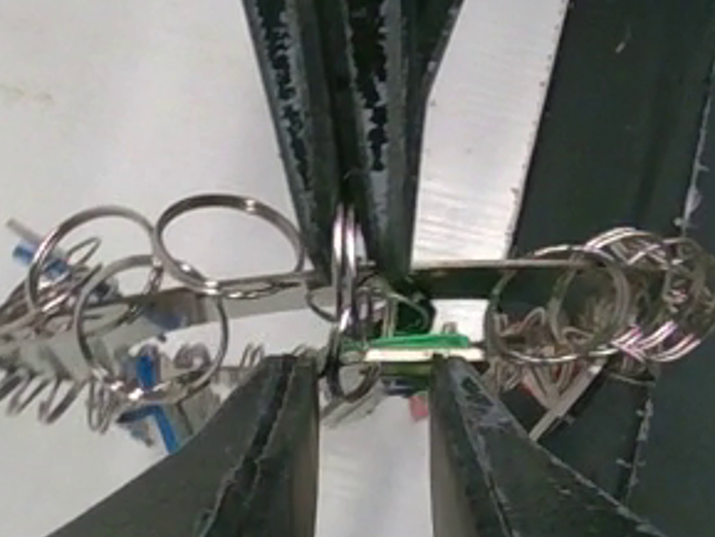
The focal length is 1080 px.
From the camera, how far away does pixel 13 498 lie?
1.258 feet

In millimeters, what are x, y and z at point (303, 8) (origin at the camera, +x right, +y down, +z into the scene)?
(-6, -31, 127)

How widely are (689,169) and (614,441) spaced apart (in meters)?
0.108

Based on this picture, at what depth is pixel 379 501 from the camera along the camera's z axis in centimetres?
38.1

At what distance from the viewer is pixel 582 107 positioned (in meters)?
0.413

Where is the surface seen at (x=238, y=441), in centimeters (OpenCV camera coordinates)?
(-1.2, 1.7, 10.8)

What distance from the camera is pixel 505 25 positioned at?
0.423 meters

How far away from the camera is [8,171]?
411mm

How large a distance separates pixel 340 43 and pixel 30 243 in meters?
0.300

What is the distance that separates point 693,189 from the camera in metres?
0.405

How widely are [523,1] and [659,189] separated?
3.64 inches

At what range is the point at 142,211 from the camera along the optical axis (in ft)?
1.336

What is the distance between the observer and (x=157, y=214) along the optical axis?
407 mm

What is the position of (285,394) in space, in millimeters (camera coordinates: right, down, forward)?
(-8, 14, 124)

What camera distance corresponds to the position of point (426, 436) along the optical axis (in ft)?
1.265
